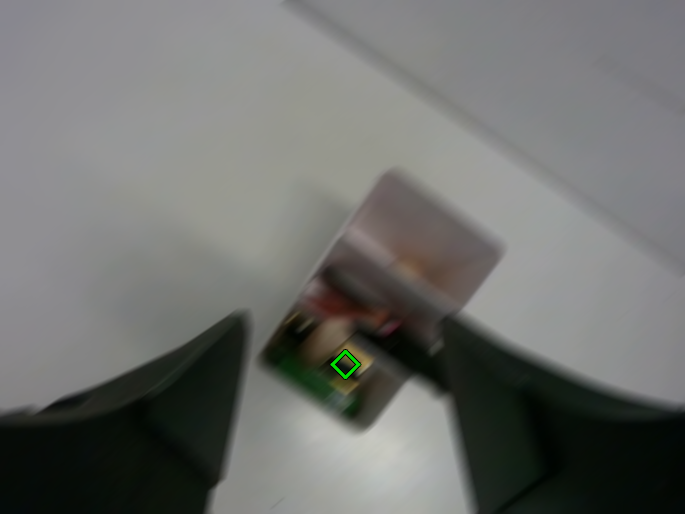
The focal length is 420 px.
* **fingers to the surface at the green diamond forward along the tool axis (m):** 0.077
